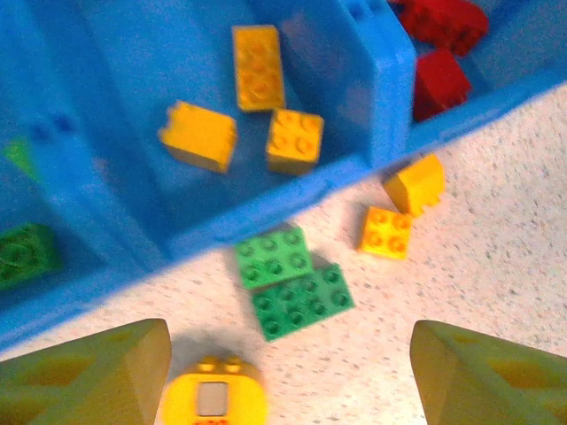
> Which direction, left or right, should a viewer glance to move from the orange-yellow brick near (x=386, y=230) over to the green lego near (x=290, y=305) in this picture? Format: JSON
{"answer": "left"}
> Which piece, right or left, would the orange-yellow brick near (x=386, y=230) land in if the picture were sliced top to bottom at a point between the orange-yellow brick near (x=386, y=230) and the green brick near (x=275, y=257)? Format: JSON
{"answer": "right"}
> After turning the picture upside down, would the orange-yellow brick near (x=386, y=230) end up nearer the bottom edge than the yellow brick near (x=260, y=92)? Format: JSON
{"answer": "no"}
